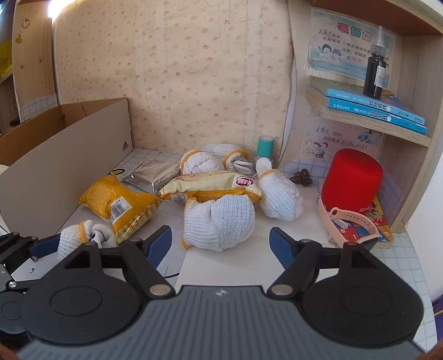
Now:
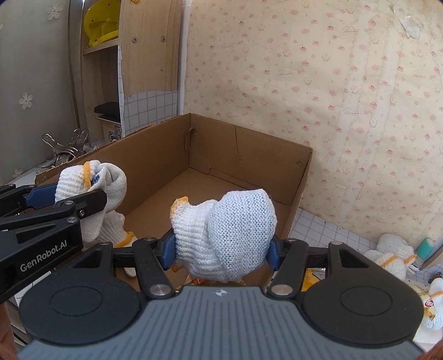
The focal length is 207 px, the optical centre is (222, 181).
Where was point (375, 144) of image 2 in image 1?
[164, 74]
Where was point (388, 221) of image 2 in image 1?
[210, 132]
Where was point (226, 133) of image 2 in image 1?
[78, 109]
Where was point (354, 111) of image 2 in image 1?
[143, 58]
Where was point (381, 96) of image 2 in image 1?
[158, 38]
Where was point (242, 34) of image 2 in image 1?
[80, 41]
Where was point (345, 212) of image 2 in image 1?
[171, 139]
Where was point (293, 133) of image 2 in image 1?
[115, 92]
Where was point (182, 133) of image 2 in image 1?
[56, 120]
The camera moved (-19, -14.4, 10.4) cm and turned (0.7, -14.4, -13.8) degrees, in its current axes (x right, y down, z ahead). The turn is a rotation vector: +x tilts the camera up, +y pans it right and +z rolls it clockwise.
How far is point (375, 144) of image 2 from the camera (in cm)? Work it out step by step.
In image 1: (164, 74)
Lens distortion: too large to triangulate
Estimated depth ≈ 23.3 cm
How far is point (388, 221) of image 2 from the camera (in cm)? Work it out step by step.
In image 1: (210, 132)
Lens distortion: too large to triangulate
Estimated depth ≈ 26.4 cm
